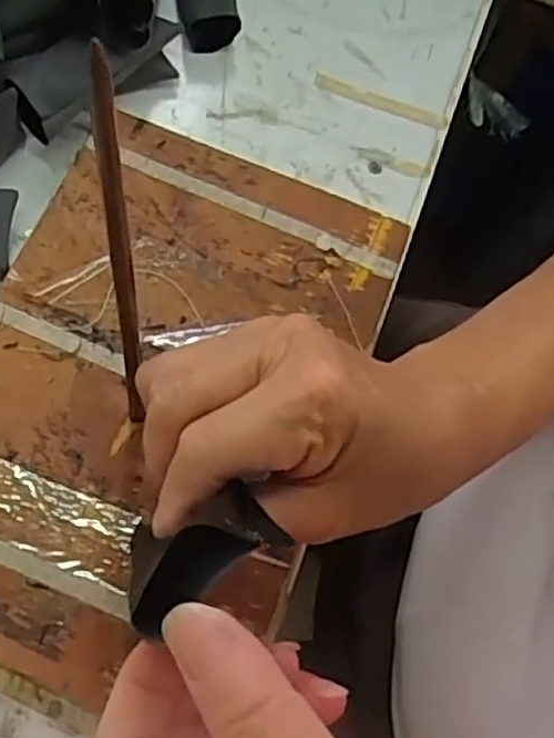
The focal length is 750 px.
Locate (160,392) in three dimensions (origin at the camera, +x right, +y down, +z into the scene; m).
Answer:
(-0.036, 0.007, 0.222)

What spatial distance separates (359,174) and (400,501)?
0.772 feet

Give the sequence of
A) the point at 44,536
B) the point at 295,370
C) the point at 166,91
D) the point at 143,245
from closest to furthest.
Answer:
the point at 295,370, the point at 44,536, the point at 143,245, the point at 166,91

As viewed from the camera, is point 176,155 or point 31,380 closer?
point 31,380

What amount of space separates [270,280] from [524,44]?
0.307m

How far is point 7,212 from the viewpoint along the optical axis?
1.191 feet

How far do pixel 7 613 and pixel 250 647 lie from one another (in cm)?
17.9

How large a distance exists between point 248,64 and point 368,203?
11.3 centimetres

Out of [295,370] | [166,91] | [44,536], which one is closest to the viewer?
[295,370]

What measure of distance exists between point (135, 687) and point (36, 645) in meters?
0.130

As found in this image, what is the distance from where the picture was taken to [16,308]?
349mm

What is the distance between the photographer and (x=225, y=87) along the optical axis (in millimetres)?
428

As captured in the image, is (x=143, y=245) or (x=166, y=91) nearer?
(x=143, y=245)

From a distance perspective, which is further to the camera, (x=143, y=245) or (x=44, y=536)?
(x=143, y=245)

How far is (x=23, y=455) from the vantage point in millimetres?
327

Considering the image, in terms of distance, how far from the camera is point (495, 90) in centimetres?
59.0

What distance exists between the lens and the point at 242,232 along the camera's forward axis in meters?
0.386

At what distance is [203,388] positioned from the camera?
0.725ft

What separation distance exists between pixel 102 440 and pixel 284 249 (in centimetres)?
13.5

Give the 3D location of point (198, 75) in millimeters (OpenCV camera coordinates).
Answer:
(-47, -174, 432)

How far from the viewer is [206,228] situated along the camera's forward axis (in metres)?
0.382

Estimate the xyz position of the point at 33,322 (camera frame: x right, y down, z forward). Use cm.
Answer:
(-11.8, -2.3, 34.8)

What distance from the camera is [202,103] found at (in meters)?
0.420
